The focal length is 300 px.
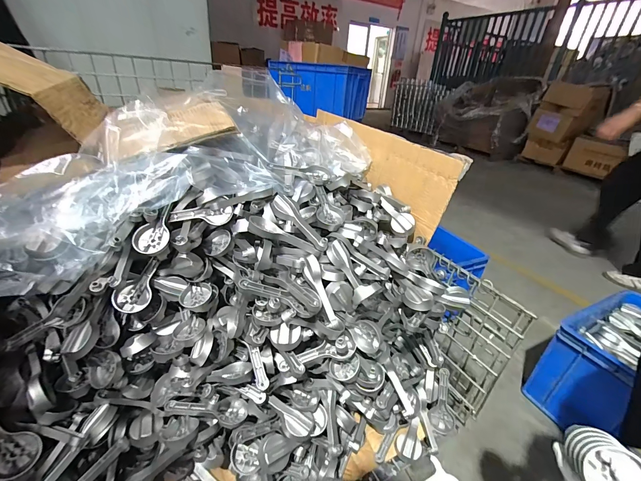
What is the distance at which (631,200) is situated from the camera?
58.69 inches

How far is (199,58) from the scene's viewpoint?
6.436 ft

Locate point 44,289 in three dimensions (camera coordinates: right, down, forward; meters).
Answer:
(-0.455, 0.081, 0.486)

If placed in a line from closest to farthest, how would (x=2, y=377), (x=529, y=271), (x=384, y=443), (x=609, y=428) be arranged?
(x=2, y=377), (x=384, y=443), (x=609, y=428), (x=529, y=271)

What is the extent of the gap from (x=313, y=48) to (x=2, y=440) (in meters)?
2.181

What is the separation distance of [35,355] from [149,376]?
183 mm

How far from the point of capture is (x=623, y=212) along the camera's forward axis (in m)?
1.569

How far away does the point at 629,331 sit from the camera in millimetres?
827

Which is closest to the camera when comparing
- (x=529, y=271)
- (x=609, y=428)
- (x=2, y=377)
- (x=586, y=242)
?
(x=2, y=377)

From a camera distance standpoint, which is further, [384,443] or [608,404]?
[608,404]

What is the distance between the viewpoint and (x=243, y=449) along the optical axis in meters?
0.530

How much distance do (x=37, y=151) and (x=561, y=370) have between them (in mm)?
1404

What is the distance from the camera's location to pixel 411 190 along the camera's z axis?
28.87 inches

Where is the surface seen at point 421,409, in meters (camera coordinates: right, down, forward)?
(0.224, 0.375, 0.657)

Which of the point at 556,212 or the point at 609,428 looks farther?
the point at 556,212

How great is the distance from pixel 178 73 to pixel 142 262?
2.231 feet

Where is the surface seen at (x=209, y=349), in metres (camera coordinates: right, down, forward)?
(-0.197, 0.195, 0.526)

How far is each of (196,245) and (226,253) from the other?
0.056 m

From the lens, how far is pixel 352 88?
165.5 cm

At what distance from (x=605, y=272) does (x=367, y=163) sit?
1.554m

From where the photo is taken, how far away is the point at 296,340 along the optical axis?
0.504 meters

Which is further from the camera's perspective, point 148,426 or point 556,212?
point 556,212

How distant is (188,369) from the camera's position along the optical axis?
52.1 centimetres
